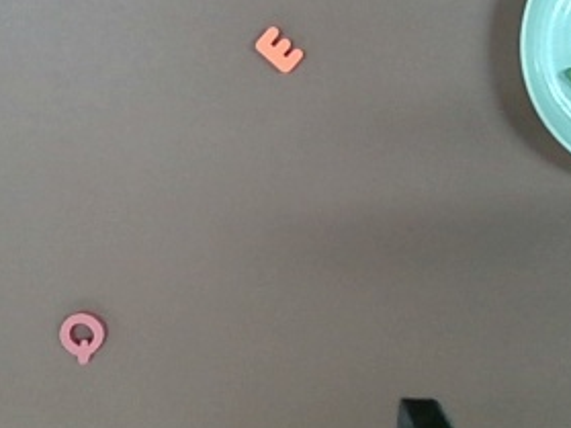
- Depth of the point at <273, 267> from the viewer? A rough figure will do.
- 601 mm.
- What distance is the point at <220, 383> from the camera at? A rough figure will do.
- 616 mm.
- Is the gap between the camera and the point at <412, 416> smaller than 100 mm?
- No.
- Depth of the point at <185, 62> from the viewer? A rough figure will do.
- 567 mm.
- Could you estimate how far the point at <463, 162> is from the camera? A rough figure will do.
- 596 mm.
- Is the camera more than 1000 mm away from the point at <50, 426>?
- No.
